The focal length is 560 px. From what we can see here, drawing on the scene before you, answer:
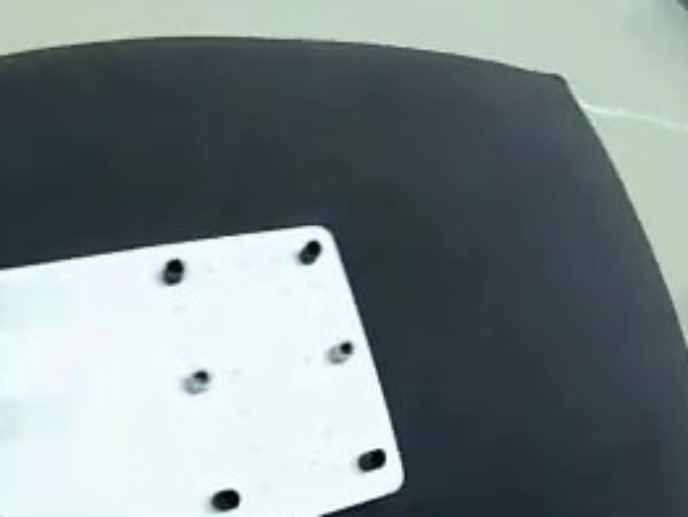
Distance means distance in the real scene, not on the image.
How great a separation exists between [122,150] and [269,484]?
213 mm

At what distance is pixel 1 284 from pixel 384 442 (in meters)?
0.22

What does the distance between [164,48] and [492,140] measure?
272 millimetres

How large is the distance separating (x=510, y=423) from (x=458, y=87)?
0.29 metres

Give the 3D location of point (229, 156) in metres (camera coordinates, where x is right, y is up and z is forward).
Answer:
(-0.069, 0.066, 0.344)

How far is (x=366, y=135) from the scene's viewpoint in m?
0.40

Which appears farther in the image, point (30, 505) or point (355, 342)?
point (355, 342)

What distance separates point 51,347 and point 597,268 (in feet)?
1.38

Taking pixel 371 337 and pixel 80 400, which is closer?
pixel 80 400

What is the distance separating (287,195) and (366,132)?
0.09 metres

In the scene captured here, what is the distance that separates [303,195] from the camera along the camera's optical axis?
0.35 metres

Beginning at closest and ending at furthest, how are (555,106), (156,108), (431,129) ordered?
1. (156,108)
2. (431,129)
3. (555,106)

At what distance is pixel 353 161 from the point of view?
1.252 feet

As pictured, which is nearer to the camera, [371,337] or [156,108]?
[371,337]

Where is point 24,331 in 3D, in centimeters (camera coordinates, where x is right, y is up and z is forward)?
(-15.5, -3.4, 23.8)

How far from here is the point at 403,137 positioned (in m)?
0.41

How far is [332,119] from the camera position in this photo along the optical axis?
0.40 m

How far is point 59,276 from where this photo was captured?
0.849 ft

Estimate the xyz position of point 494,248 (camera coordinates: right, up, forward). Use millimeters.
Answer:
(112, 10, 399)

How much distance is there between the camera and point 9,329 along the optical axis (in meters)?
0.24

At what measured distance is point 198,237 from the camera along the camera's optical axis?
12.07 inches

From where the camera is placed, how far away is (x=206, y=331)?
10.89 inches

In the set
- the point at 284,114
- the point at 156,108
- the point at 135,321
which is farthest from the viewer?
the point at 284,114
